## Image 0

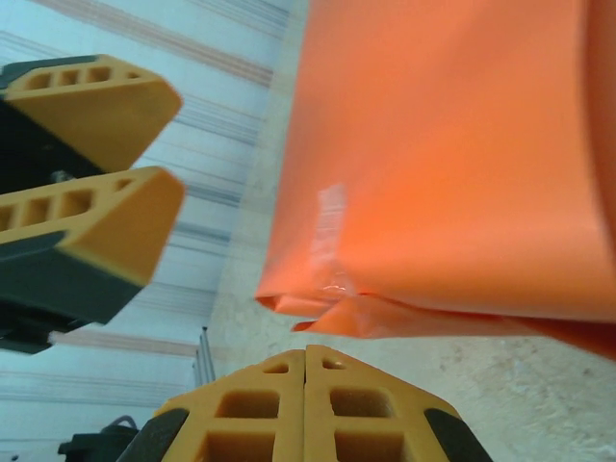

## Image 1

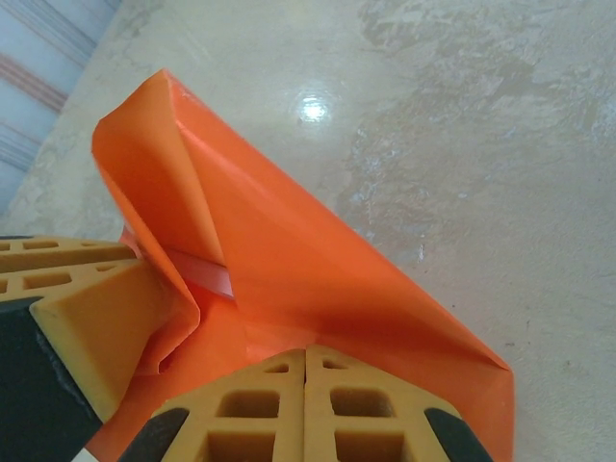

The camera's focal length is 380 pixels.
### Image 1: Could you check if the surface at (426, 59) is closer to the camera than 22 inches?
yes

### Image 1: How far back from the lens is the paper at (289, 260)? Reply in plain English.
It's about 3.4 inches away.

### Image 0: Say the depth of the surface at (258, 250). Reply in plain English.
18.4 inches, roughly.

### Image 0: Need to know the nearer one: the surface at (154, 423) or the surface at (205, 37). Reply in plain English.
The closer one is the surface at (154, 423).

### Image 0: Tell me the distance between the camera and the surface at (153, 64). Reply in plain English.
Estimated at 24.0 inches.

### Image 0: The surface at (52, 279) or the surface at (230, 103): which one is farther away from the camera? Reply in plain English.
the surface at (230, 103)

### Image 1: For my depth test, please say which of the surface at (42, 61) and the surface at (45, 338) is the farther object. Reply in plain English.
That would be the surface at (42, 61).

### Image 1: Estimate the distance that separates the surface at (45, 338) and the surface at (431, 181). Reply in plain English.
Around 9.4 inches, point to point.

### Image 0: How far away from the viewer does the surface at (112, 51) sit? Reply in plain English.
23.1 inches.

